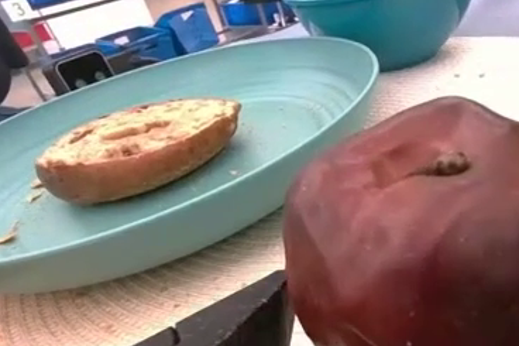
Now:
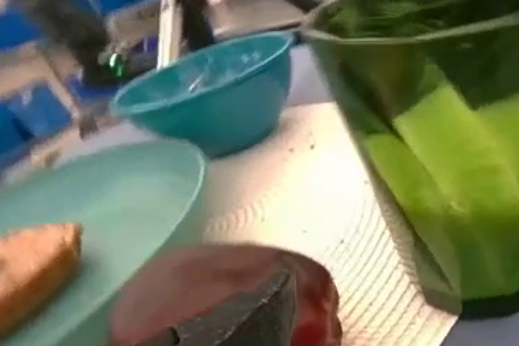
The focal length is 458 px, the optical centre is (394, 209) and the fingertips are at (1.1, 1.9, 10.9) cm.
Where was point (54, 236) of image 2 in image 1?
[214, 110]
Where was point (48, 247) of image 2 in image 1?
[209, 118]
